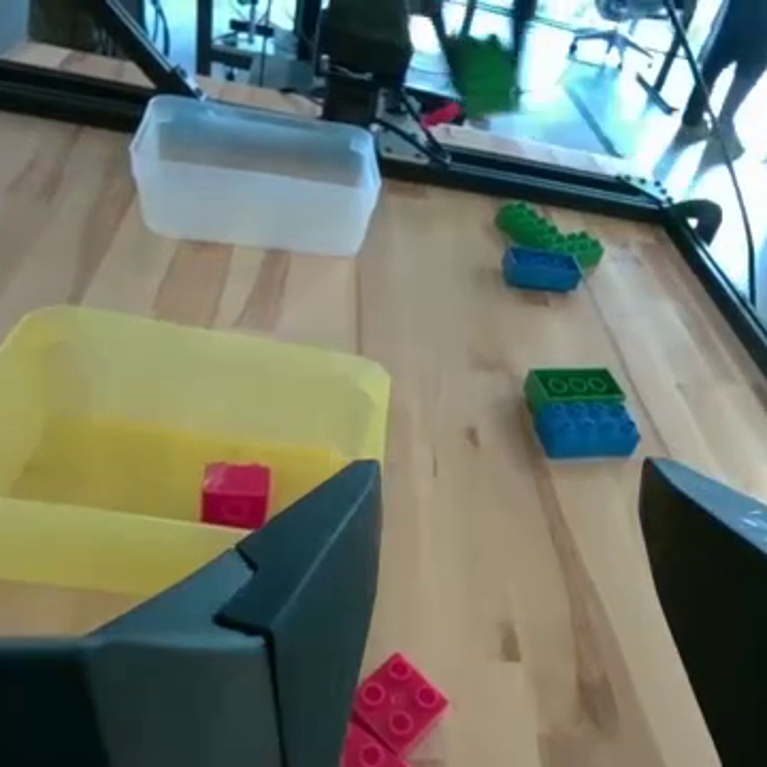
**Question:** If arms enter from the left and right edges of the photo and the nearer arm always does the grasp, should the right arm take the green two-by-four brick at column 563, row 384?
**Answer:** Yes.

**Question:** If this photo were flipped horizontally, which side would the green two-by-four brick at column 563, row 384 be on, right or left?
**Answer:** Left.

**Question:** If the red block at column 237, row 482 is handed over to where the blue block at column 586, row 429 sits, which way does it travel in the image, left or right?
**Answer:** Right.

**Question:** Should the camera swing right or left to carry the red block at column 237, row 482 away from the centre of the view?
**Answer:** Right.

